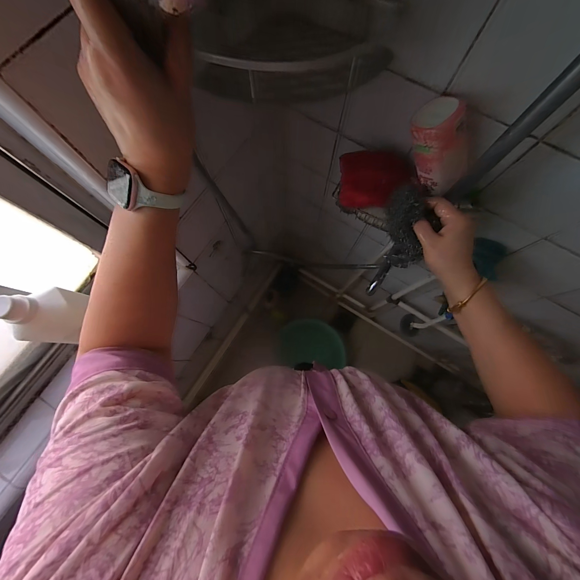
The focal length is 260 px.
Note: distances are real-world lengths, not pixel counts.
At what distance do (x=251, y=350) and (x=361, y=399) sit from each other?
3.651 feet

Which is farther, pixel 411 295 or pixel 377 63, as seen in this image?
pixel 411 295

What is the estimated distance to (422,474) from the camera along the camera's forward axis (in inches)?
8.74

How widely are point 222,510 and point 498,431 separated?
0.312 meters

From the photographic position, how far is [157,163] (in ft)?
0.760

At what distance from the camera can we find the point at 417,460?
233 mm

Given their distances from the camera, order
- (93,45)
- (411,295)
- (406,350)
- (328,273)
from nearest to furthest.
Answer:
(93,45), (411,295), (328,273), (406,350)

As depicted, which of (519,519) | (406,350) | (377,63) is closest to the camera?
(519,519)

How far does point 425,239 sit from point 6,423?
0.919 metres

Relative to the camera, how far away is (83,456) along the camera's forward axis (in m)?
0.202

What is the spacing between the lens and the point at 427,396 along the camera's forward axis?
148.2 centimetres

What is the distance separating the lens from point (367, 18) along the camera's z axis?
1.184 feet

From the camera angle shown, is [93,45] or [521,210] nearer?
[93,45]

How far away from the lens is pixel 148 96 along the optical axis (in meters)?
0.197

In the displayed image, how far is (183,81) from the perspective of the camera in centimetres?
21.0

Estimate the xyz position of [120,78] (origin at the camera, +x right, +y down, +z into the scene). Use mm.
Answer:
(-117, -147, 181)

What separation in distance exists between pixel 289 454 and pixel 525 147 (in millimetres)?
525

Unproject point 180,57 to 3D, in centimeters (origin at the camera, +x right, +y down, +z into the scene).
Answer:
(-8.4, -17.8, 19.9)

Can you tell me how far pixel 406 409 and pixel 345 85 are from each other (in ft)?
1.379

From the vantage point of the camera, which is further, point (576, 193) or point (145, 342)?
point (576, 193)

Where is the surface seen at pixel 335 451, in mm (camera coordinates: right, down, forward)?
(42, 147, 238)

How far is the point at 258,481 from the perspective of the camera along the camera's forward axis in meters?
0.217

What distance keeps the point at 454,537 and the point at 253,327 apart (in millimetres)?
1246
